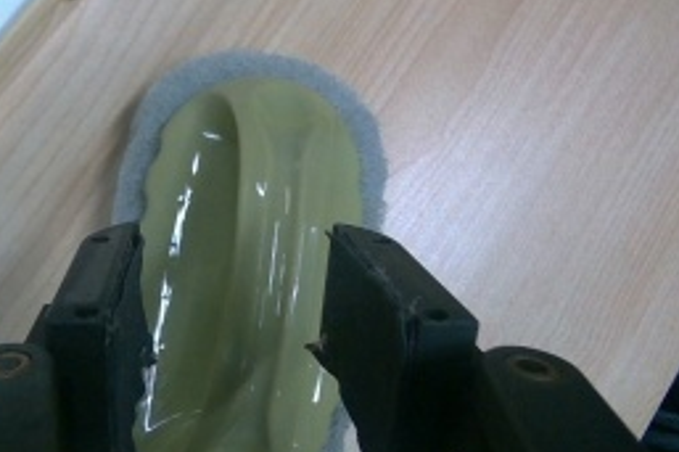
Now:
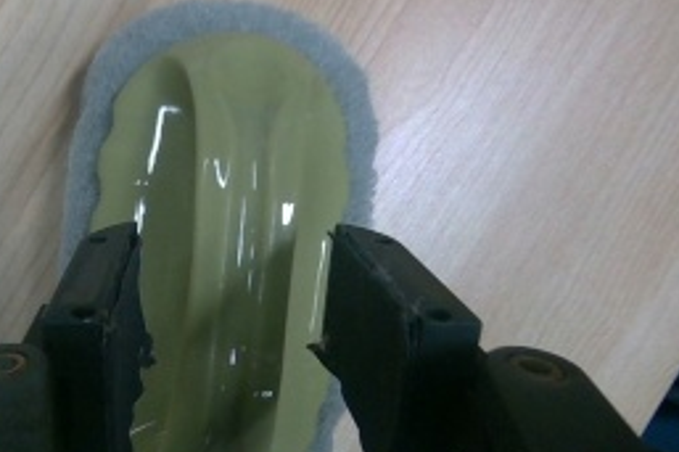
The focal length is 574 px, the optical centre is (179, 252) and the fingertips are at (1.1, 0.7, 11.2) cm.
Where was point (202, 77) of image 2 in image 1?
[243, 110]
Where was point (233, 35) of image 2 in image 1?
[266, 80]
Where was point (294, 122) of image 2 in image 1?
[318, 155]
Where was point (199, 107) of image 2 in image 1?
[242, 135]
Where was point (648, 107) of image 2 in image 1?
[621, 164]
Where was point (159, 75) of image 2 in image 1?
[204, 109]
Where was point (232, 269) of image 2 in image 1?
[264, 284]
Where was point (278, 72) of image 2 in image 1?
[305, 111]
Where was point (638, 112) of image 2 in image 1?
[612, 168]
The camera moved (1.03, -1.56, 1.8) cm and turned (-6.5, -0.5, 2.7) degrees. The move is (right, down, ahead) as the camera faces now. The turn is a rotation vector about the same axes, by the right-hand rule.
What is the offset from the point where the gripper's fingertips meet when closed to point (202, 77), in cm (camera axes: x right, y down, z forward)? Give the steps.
Same point in image 1: (243, 110)
Lens distortion: small
Without the rotation = (243, 110) rotated by (6.5, 0.5, -2.7) degrees = (242, 35)
Disparity in y = 35 − 77 = -42 px
Pixels from centre = 35 − 252 = -217 px
Depth = (focal length × move down − pixels from centre × move ahead) / disparity = (574 × (-1.56) − (-217) × 1.8) / (-42) = (-895.44 − (-390.6)) / (-42) = -504.84 / (-42) = 12.0 cm
Right of the camera = (x − centre x) × depth / focal length = (202 − 179) × 12.0 / 574 = 0.5 cm
Down from the camera = (y − centre y) × depth / focal length = (77 − 252) × 12.0 / 574 = -3.7 cm
From the fingertips = (right, down, depth) − fingertips = (0.5, -3.7, 12.0) − (1.1, 0.7, 11.2) = (-0.6, -4.4, 0.8) cm
Would closing now pinch that exact spot? no
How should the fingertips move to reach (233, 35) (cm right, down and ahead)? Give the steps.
Same point in image 1: (266, 80)
Lens distortion: small
Without the rotation = (266, 80) rotated by (6.5, 0.5, -2.7) degrees = (265, 2)
Disparity in y = 2 − 35 = -33 px
Pixels from centre = 2 − 252 = -250 px
Depth = (focal length × move down − pixels from centre × move ahead) / disparity = (574 × (-1.56) − (-250) × 1.8) / (-33) = (-895.44 − (-450)) / (-33) = -445.44 / (-33) = 13.5 cm
Right of the camera = (x − centre x) × depth / focal length = (233 − 179) × 13.5 / 574 = 1.3 cm
Down from the camera = (y − centre y) × depth / focal length = (35 − 252) × 13.5 / 574 = -5.1 cm
From the fingertips = (right, down, depth) − fingertips = (1.3, -5.1, 13.5) − (1.1, 0.7, 11.2) = (0.2, -5.8, 2.3) cm
Would closing now pinch that exact spot? no
